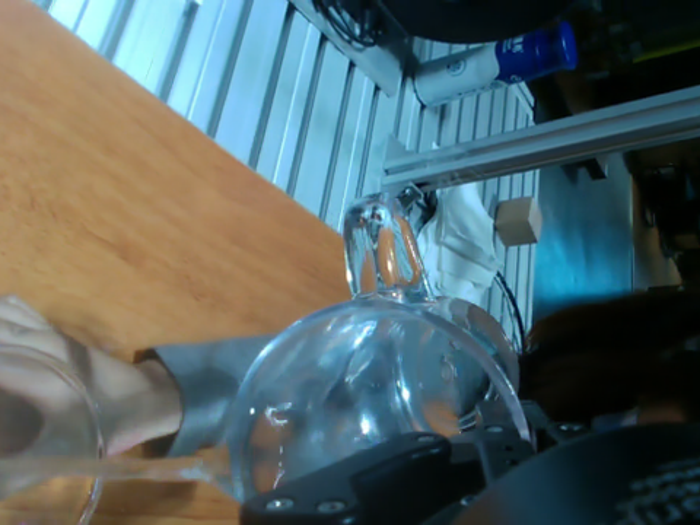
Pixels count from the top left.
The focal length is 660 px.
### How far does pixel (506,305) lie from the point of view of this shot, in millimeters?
Approx. 915 millimetres.

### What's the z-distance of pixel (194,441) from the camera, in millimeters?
Approx. 435 millimetres.

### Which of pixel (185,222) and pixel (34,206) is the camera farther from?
Pixel (185,222).

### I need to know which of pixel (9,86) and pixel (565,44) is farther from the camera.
Pixel (565,44).

